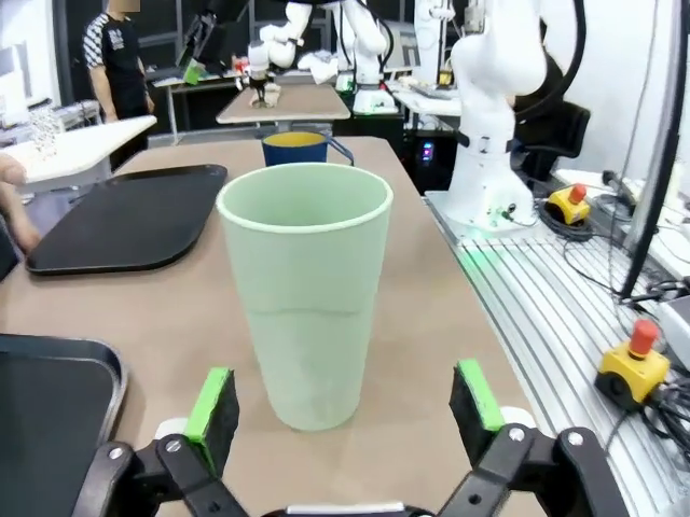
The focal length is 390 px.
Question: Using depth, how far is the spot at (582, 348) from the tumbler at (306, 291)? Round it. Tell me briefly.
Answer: Looks like 20 inches.

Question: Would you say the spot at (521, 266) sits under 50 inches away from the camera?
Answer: Yes.

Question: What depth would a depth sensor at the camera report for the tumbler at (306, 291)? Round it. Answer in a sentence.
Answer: Its depth is about 7 inches.

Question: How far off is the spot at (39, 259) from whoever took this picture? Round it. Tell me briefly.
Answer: About 17 inches.

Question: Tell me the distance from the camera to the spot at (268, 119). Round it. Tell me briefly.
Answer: Around 66 inches.

